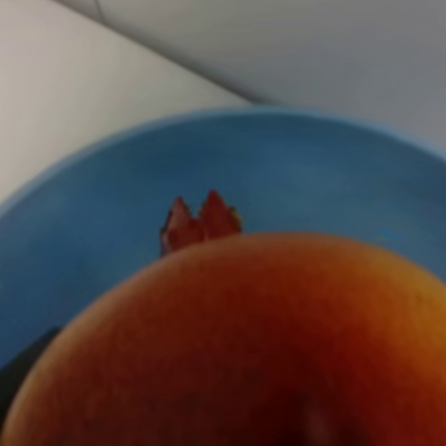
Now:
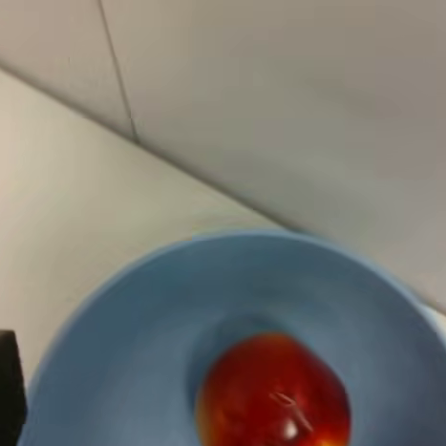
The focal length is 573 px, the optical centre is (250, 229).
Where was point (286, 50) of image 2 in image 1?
out of view
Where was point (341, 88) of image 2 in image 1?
out of view
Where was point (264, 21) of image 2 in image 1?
out of view
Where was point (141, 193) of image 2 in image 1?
[97, 87]
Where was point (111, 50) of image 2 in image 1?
out of view
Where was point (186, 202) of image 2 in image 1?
[158, 99]
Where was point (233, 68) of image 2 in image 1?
out of view
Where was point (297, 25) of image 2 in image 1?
out of view
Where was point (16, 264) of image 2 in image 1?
out of view
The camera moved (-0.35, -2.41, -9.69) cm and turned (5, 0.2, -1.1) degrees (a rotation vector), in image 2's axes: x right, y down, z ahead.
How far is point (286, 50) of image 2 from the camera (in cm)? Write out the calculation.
In image 1: out of view, so can't triangulate
Estimated depth ≈ 25.3 cm
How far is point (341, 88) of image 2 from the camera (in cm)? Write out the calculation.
In image 1: out of view, so can't triangulate
Estimated depth ≈ 25.3 cm
